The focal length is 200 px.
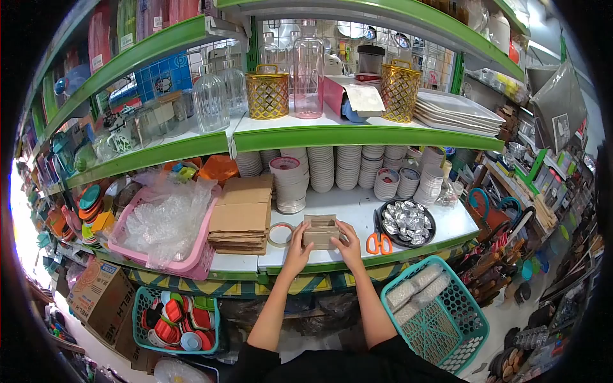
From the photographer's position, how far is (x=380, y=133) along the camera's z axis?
0.392 meters

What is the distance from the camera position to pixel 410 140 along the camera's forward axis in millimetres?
407

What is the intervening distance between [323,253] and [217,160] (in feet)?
1.763

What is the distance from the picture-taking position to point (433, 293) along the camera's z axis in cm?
51.3

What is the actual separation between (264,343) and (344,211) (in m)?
0.504

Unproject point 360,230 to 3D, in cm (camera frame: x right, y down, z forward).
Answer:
(16.3, 13.4, 62.8)

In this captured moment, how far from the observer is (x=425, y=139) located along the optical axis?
1.318 ft

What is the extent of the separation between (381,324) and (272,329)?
255mm

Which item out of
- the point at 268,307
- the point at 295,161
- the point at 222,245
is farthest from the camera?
the point at 295,161

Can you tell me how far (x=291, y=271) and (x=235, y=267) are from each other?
179mm

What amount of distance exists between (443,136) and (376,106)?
0.212 m

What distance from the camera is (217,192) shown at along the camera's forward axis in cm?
54.6

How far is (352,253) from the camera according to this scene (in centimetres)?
49.0

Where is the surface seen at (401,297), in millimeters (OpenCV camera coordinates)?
(298, 357, 524)

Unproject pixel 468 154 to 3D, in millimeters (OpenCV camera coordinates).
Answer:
(2359, -533, 2182)

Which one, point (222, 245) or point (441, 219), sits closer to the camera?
point (222, 245)

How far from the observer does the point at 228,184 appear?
572 millimetres

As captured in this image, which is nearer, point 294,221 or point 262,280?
point 262,280

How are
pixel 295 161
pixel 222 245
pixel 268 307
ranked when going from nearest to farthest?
pixel 268 307 < pixel 222 245 < pixel 295 161

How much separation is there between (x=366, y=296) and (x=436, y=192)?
0.477 metres

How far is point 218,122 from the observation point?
36.7 centimetres

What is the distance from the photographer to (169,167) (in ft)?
2.236
